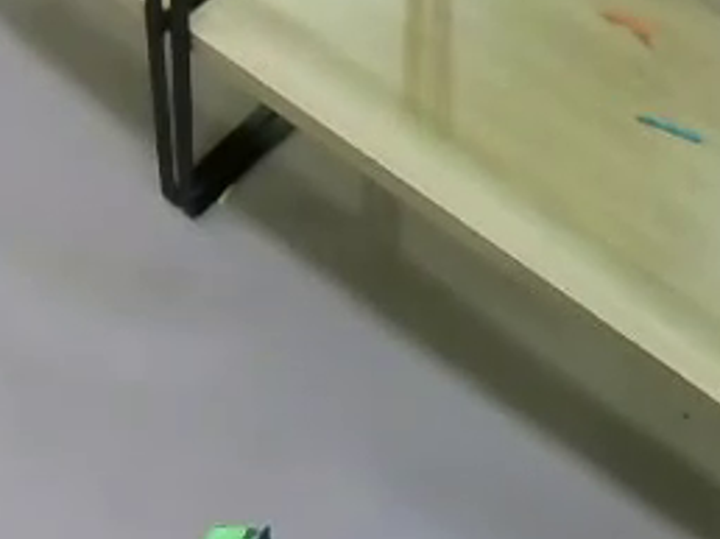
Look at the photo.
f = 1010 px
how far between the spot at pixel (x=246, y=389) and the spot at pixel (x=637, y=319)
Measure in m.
around 0.227 m
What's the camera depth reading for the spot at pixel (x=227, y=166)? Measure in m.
around 0.600 m
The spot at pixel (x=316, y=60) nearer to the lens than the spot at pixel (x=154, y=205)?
yep
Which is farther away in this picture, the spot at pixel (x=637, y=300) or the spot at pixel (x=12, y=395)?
the spot at pixel (x=12, y=395)
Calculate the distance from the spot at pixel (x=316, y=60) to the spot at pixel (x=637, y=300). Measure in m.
around 0.175 m
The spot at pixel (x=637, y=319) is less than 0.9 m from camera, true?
yep
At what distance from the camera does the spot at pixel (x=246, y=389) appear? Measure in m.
around 0.538 m
